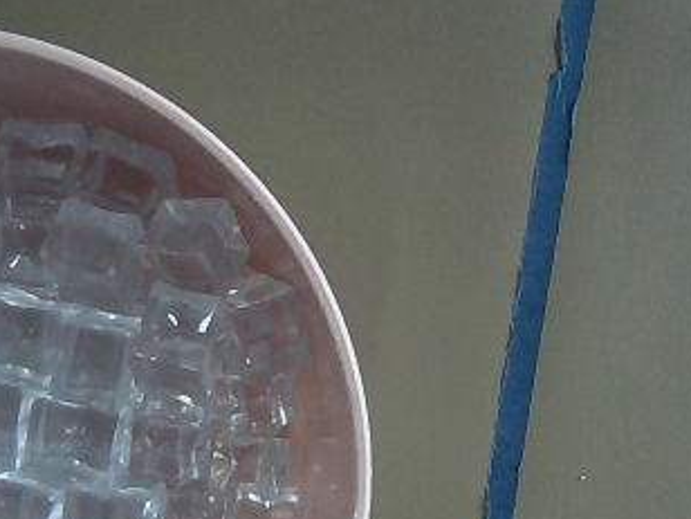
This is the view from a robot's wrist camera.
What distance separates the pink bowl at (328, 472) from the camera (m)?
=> 0.273 meters
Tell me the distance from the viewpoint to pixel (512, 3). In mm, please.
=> 323 millimeters
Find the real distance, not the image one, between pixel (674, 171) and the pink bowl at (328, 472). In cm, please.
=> 14.5 centimeters
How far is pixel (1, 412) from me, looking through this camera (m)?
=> 0.287 meters
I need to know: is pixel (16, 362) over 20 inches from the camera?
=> no
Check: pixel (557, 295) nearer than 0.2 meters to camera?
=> no
